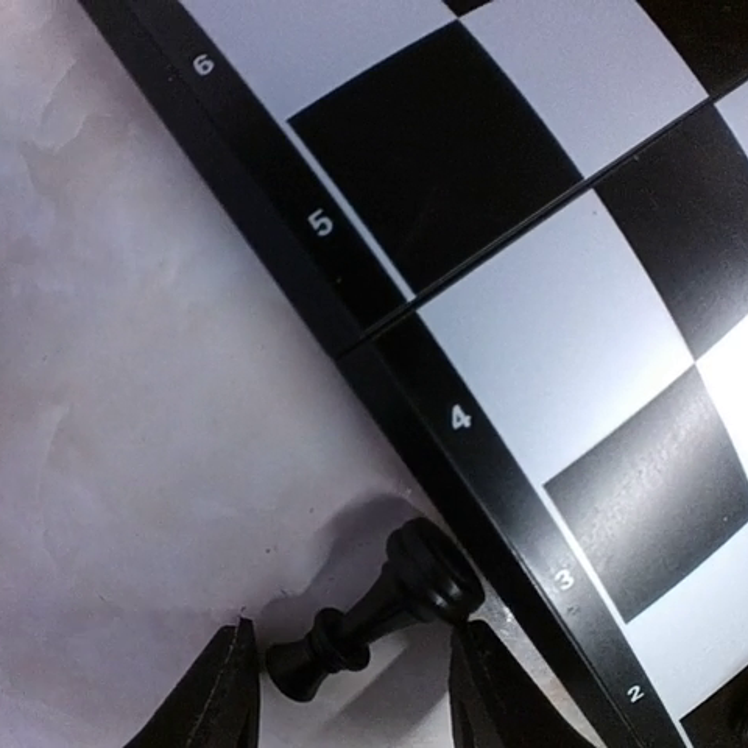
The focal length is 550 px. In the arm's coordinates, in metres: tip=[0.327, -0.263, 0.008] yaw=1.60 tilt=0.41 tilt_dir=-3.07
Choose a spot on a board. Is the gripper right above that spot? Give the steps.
Board: at (550, 218)
Where the gripper would land: (352, 647)
Offset right in the picture ~ 0.030 m
Offset up in the picture ~ 0.073 m
Picture right, in the arm's axes = (cos(yaw), sin(yaw)) = (cos(1.60), sin(1.60)) = (-0.029, 1.000)
Picture up, in the arm's axes = (-sin(yaw), cos(yaw)) = (-1.000, -0.029)
Move = offset right * picture right + offset up * picture up = 0.030 * (-0.029, 1.000) + 0.073 * (-1.000, -0.029) = (-0.074, 0.028) m
Goal = tip + move = (0.327, -0.263) + (-0.074, 0.028) = (0.253, -0.235) m
Length of the move = sqrt((-0.074)**2 + 0.028**2) = 0.079 m
Lined up (within 0.02 m)? 0.079 >= 0.02, so no
